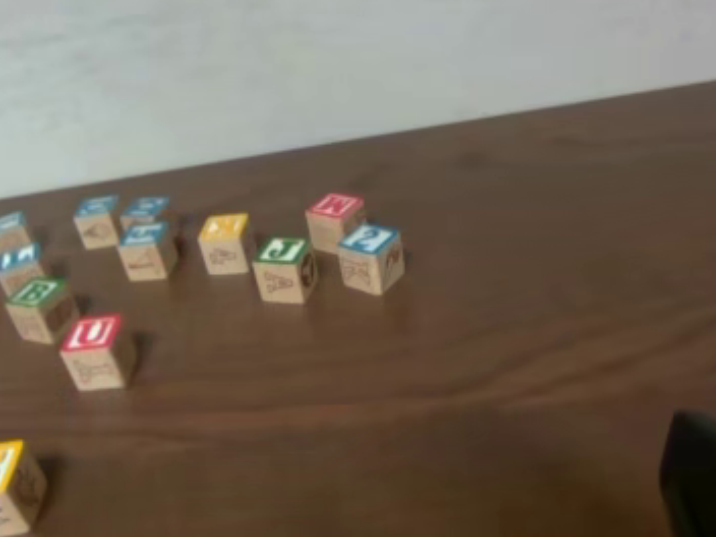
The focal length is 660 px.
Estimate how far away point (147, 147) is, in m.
0.626
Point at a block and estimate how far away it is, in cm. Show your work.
Location: (371, 253)
Endpoints: (371, 224), (371, 291)
Apparent span = 291 - 224 = 67 px
Real span ~ 4.2 cm
Depth = focal length * real span / apparent span = 660 * 4.2 / 67 = 41.4 cm
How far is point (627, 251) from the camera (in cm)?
40.0
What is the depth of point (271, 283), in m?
0.413
